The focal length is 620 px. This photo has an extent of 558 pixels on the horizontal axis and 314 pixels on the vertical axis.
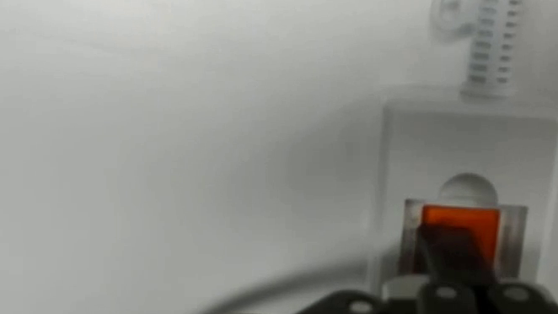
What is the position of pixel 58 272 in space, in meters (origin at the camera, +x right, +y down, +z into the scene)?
(-0.077, 0.041, 0.222)

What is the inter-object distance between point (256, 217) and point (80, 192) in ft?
0.196

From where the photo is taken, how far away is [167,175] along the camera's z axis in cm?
21.0

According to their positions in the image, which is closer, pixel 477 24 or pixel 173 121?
pixel 477 24

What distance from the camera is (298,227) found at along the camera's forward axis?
0.682 feet

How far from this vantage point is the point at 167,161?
209 millimetres

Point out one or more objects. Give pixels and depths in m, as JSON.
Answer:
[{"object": "orange-red switch", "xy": [480, 219], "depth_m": 0.159}]

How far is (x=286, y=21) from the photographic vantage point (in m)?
0.194

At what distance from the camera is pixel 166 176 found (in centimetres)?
21.0

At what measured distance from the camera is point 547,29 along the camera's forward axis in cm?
18.5

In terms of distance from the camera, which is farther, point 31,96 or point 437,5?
point 31,96

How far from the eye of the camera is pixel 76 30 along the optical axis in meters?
0.203

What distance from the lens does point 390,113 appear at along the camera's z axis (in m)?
0.157

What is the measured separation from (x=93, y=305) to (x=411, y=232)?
0.123 metres

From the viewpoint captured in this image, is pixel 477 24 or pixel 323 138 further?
pixel 323 138

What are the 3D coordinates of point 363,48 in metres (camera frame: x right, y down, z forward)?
(0.026, -0.033, 0.193)

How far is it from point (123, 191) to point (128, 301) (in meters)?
0.041

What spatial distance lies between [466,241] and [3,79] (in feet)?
0.505
